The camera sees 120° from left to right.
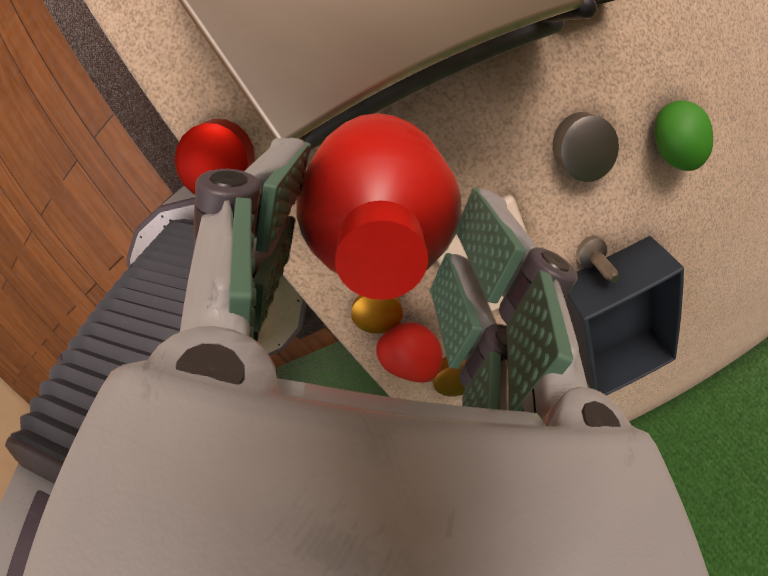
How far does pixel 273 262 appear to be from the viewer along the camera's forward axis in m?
0.11

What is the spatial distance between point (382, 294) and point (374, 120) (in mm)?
74

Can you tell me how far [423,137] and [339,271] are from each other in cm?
6.7

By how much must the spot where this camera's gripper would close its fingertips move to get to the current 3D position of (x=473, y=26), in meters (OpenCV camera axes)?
(0.049, -0.120, 0.026)

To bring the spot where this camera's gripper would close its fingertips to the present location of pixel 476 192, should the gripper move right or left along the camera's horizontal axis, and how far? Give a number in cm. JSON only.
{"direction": "right", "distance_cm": 3.6}

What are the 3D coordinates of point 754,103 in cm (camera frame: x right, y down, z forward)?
(47.6, -23.7, 25.5)

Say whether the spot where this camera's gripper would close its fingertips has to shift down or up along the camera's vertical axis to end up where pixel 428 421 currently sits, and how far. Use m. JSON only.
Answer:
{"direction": "down", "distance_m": 0.031}

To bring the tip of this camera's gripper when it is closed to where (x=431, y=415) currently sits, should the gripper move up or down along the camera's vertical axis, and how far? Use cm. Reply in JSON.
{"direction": "down", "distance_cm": 3.3}

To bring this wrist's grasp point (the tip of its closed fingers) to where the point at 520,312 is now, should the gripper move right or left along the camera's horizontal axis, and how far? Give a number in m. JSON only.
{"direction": "right", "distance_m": 0.038}

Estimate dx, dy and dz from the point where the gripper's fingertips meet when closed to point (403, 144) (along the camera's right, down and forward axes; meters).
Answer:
(0.009, -0.033, -0.010)

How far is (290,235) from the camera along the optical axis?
132mm

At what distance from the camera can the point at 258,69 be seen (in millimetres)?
164

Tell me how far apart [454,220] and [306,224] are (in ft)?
0.18

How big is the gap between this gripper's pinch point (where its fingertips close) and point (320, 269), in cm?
27.5

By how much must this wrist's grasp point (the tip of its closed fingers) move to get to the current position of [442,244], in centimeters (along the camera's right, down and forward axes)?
(2.4, 0.0, 0.4)

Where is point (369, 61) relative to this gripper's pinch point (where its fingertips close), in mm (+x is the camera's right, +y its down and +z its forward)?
(-5, -101, 38)

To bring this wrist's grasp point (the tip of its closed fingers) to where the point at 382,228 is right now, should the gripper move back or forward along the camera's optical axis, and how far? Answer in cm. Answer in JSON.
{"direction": "back", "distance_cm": 2.5}

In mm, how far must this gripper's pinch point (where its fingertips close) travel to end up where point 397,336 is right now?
284

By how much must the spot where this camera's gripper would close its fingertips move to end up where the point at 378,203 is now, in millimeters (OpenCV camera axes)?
(1, -10, -16)

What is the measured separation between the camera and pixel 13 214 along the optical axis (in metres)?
1.03
